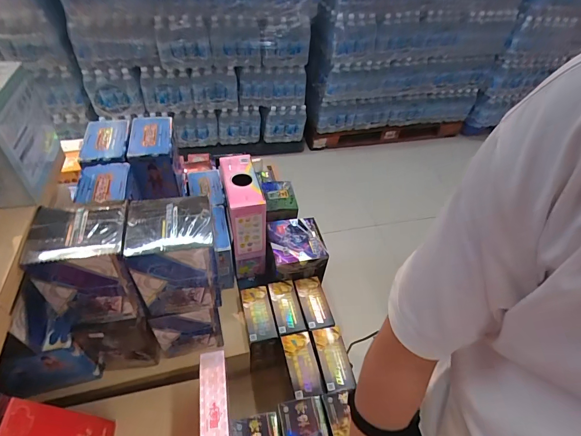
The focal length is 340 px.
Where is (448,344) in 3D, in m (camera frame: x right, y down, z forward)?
(0.154, 0.123, 0.328)

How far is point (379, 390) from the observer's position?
15.37 inches

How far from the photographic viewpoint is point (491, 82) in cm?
209.4

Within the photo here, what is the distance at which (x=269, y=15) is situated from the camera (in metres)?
1.410

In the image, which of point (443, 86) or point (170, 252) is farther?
point (443, 86)

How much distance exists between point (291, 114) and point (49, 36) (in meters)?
1.151

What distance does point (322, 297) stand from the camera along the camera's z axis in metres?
0.732

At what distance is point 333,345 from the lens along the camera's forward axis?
0.665 m

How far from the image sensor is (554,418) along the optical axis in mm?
249

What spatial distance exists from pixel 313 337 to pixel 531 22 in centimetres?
195.8

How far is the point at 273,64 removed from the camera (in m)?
1.665

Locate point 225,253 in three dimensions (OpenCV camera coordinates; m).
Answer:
(-0.127, 0.069, 0.660)

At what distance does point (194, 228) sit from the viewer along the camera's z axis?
452 millimetres

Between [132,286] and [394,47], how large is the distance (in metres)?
1.880

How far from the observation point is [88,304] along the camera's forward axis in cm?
47.2

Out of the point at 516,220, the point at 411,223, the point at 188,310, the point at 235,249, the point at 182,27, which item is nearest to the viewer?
the point at 516,220

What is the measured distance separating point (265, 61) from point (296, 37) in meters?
0.183

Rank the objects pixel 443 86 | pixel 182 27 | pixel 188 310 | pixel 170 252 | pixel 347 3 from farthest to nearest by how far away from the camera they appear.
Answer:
1. pixel 443 86
2. pixel 347 3
3. pixel 182 27
4. pixel 188 310
5. pixel 170 252

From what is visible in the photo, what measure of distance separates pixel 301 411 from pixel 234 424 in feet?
0.364

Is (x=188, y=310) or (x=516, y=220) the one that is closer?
(x=516, y=220)

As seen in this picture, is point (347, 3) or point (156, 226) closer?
point (156, 226)

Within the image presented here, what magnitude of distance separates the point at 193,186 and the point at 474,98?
7.108ft

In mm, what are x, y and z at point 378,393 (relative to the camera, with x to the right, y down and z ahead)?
(102, 203, 390)
